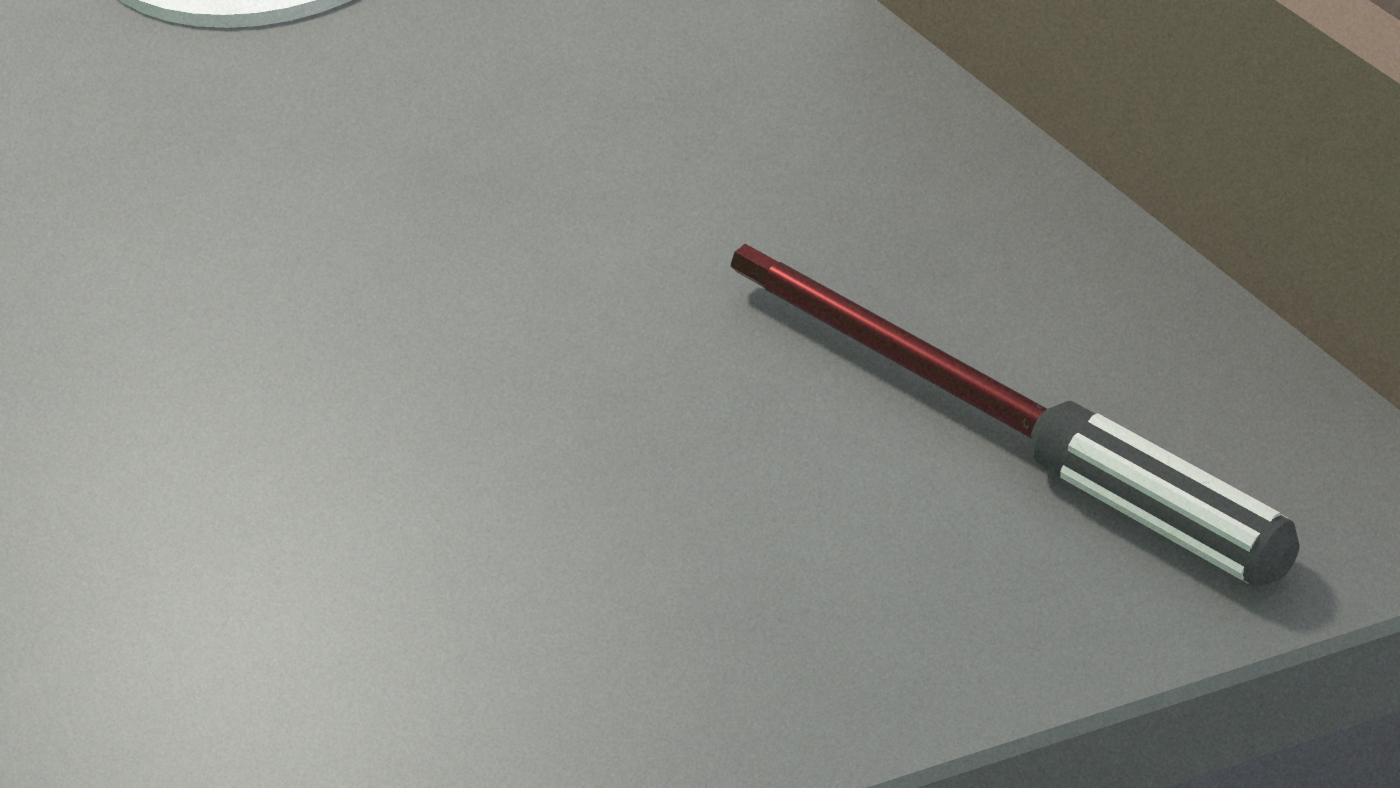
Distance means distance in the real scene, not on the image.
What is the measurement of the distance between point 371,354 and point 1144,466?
0.168 meters

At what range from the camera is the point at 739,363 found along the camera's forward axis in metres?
0.530

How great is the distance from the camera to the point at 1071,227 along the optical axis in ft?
1.814

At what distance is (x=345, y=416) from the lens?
526mm

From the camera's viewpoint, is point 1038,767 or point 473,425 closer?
point 1038,767

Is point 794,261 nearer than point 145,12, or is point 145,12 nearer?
point 794,261

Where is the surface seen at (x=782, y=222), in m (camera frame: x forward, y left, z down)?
(0.560, -0.018, -0.038)

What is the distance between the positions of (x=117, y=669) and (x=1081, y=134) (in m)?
0.241

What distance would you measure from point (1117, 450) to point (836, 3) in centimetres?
17.6

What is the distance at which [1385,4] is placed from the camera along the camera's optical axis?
0.557m

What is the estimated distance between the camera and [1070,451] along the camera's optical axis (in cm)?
48.9

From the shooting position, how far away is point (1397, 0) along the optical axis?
55.5cm

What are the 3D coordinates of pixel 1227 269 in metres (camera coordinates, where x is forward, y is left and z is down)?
(0.538, -0.113, -0.027)

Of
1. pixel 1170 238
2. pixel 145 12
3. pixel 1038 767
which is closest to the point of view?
pixel 1038 767

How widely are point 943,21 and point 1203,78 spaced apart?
94 millimetres

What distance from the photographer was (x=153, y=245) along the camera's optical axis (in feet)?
1.867

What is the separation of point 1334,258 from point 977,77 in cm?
11.7

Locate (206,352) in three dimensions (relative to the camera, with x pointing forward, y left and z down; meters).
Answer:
(0.543, 0.107, -0.009)

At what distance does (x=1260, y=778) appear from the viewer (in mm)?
1213

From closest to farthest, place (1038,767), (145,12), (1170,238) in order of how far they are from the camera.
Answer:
(1038,767), (1170,238), (145,12)

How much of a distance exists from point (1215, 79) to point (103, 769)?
0.846 ft

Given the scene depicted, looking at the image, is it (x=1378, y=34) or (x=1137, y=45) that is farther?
(x=1137, y=45)

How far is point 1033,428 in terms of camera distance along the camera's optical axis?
49.7 cm
